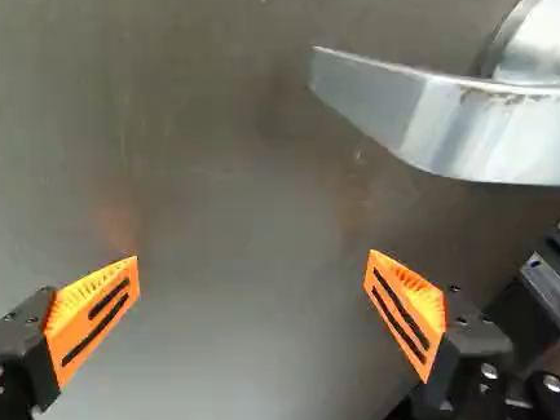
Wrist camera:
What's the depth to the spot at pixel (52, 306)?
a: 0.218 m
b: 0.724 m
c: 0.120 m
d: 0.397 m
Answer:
c
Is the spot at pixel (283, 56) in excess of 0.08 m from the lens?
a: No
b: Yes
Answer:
b
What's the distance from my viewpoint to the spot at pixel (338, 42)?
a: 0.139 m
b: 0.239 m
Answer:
a
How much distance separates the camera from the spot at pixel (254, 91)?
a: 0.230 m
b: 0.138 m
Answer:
b
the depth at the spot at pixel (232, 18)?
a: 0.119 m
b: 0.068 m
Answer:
a
